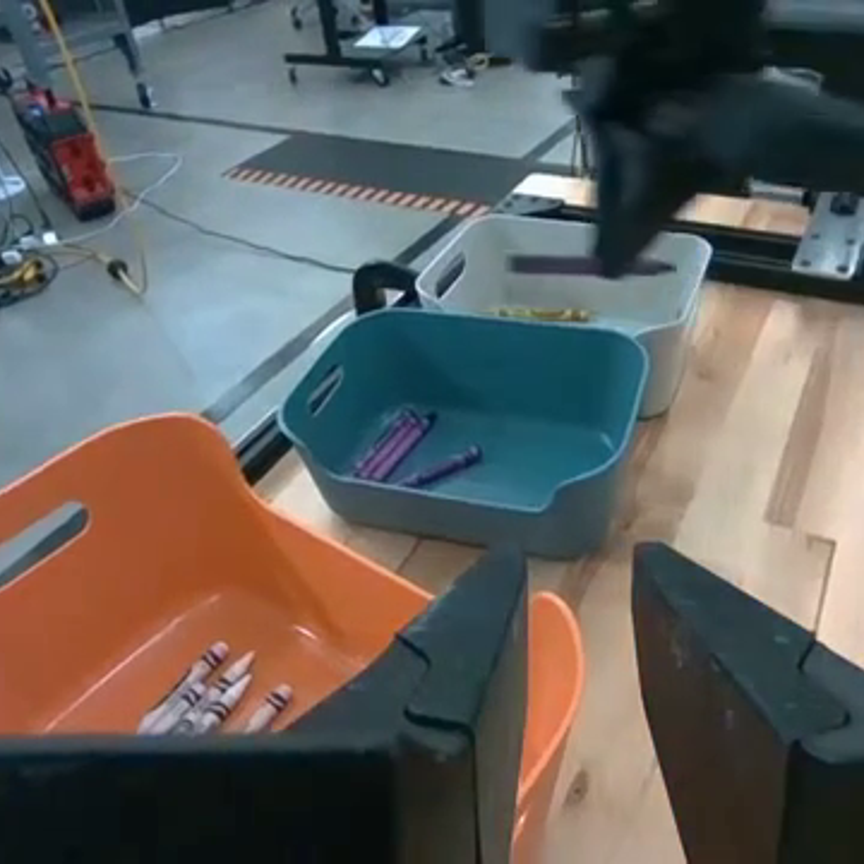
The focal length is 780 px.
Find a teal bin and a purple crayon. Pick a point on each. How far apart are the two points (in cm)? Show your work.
Teal bin: pixel (529, 385), depth ≈ 53.1 cm
Purple crayon: pixel (469, 457), depth ≈ 51.8 cm
Offset in the image plane ≈ 6.3 cm
Depth offset = 53.1 − 51.8 = 1.3 cm
Distance = √(offset in the image plane² + depth offset²) = √(6.3² + 1.3²) = 6.4 cm
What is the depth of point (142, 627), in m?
0.42
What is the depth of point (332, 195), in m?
3.00
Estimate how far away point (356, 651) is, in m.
0.40
